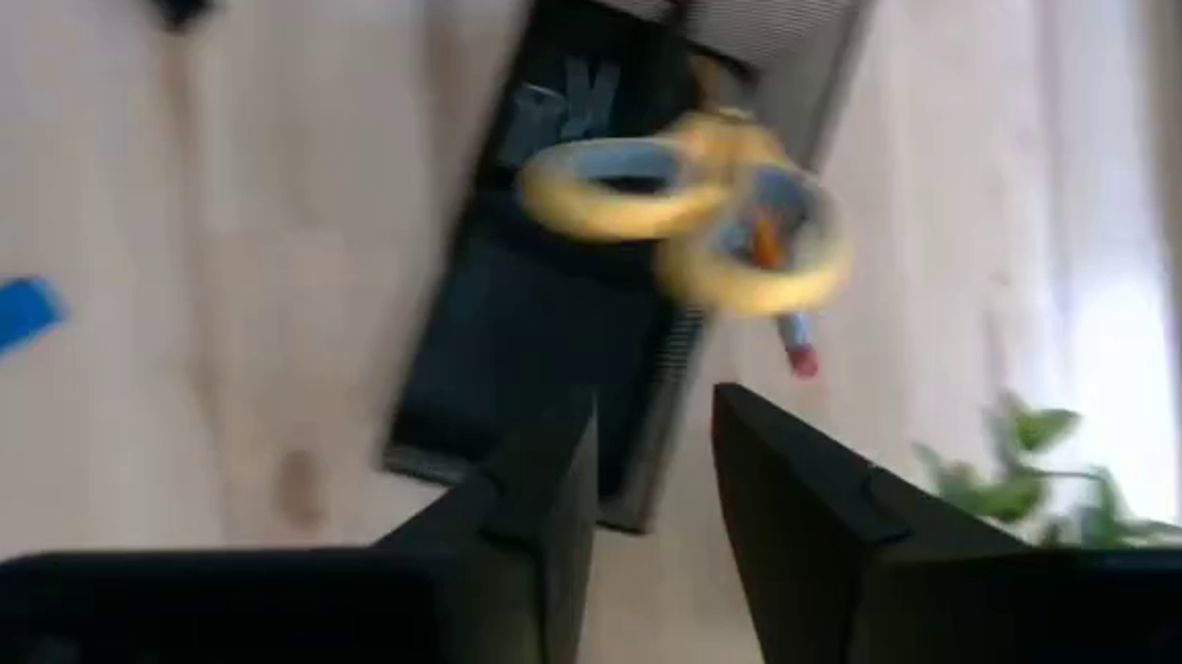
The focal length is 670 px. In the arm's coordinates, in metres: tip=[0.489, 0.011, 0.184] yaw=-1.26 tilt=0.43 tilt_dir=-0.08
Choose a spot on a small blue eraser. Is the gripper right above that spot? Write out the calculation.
Small blue eraser: pixel (15, 311)
Going straight down, the gripper lands at: (549, 353)
Error right in the image ≈ -0.204 m
Error up in the image ≈ 0.017 m
Image right, in the arm's axes = (cos(yaw), sin(yaw)) = (cos(-1.26), sin(-1.26)) = (0.306, -0.952)
Image up, in the arm's axes = (-sin(yaw), cos(yaw)) = (0.952, 0.306)
Move = error right × image right + error up × image up = -0.204 × (0.306, -0.952) + 0.017 × (0.952, 0.306) = (-0.046, 0.199) m
Target = tip + move = (0.489, 0.011) + (-0.046, 0.199) = (0.443, 0.210) m
Distance to move = √((-0.046)² + 0.199²) = 0.204 m
Lined up (within 0.02 m)? 0.204 ≥ 0.02, so no
